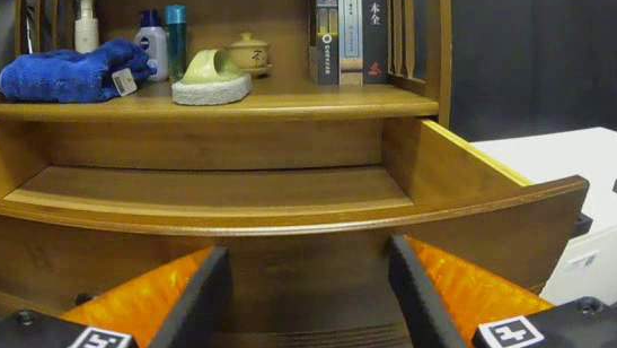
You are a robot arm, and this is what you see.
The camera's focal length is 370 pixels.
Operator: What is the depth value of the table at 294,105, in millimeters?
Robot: 360 millimeters or so.
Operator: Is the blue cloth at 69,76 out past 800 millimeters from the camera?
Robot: no
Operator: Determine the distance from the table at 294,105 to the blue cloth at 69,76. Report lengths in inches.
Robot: Straight line: 11 inches.
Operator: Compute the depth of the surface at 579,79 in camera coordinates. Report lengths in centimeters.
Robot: 96 centimeters, roughly.
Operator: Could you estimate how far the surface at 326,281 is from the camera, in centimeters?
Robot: It's roughly 15 centimeters from the lens.
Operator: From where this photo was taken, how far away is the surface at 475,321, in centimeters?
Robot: About 9 centimeters from the camera.
